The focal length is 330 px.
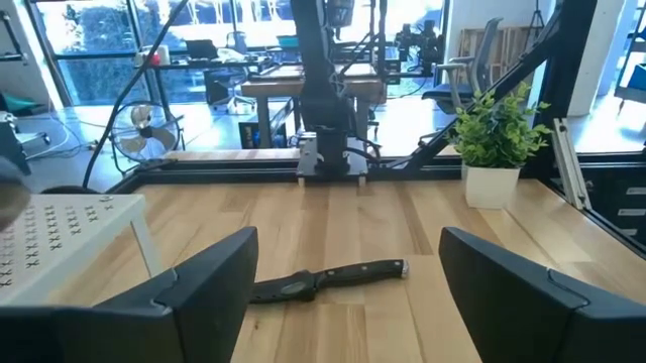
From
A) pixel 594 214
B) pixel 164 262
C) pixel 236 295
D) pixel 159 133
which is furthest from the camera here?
pixel 159 133

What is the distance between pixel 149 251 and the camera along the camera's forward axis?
0.269 metres

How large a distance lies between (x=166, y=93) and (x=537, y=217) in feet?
13.199

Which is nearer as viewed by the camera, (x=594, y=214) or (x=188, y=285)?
(x=188, y=285)

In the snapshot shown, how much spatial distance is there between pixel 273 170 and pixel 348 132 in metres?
0.158

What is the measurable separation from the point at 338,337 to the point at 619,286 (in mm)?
293

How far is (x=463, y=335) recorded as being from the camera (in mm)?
285

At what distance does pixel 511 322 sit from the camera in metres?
0.073

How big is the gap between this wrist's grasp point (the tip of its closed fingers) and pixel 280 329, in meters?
0.228

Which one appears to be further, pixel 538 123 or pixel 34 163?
pixel 34 163

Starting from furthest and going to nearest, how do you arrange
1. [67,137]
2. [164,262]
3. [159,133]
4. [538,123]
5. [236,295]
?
1. [67,137]
2. [159,133]
3. [538,123]
4. [164,262]
5. [236,295]

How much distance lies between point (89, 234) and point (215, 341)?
0.602 feet

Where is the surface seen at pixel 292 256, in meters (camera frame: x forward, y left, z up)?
(0.397, 0.040, -0.087)

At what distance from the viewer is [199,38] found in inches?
139.30

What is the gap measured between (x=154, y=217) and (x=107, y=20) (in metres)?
4.168

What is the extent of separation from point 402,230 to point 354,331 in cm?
18.0

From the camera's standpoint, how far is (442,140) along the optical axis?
0.555 metres

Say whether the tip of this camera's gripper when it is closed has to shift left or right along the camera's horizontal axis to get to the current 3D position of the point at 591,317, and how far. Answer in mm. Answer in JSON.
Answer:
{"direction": "right", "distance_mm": 35}

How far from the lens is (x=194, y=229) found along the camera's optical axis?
0.462m

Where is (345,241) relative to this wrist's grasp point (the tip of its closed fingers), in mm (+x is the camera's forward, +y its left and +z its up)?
(312, -16, -54)

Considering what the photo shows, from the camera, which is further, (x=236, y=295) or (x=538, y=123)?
(x=538, y=123)

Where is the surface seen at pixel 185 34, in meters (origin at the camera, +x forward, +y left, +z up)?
(3.532, 1.522, 1.632)

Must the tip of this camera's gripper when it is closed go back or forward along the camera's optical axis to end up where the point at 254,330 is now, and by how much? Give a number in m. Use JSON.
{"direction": "forward", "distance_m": 0.190}

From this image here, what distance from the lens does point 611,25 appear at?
122.30 inches

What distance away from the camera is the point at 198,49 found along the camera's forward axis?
141.21 inches

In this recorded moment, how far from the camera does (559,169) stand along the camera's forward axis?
0.510 m

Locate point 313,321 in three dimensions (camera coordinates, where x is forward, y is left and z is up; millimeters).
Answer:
(307, 11, -128)
